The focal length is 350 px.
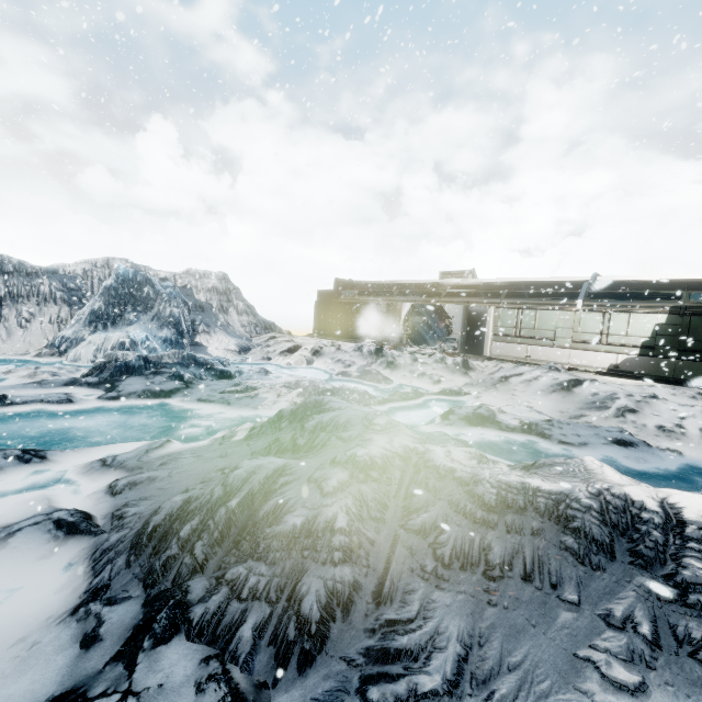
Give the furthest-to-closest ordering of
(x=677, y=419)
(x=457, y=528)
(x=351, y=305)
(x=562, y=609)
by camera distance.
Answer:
1. (x=351, y=305)
2. (x=677, y=419)
3. (x=457, y=528)
4. (x=562, y=609)

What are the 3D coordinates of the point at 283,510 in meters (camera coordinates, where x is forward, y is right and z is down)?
(3.66, -0.70, 1.66)

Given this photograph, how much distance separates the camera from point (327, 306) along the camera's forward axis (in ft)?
89.1

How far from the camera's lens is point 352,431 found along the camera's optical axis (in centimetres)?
505

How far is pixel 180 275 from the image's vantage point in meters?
27.2

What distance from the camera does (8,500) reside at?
541 centimetres

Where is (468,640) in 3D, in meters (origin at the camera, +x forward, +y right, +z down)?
(2.53, 0.85, 2.08)

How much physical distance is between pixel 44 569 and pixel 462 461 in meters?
5.09

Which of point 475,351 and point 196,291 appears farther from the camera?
point 196,291

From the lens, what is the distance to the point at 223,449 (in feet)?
22.4

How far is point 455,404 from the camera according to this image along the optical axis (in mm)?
13156

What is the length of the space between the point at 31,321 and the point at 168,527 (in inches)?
888

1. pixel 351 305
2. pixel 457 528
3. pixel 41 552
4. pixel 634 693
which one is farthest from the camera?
pixel 351 305

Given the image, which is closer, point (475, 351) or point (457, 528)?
point (457, 528)

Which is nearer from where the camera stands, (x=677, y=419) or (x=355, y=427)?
(x=355, y=427)

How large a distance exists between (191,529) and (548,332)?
17.4m

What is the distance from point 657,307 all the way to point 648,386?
383cm

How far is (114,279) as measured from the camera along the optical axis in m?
22.0

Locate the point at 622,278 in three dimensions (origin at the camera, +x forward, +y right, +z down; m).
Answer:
(17.34, 13.41, -3.60)

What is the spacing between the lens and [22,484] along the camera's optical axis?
598cm

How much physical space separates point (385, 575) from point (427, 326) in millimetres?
28838

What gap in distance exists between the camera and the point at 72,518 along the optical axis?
466 cm

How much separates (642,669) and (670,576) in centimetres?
75
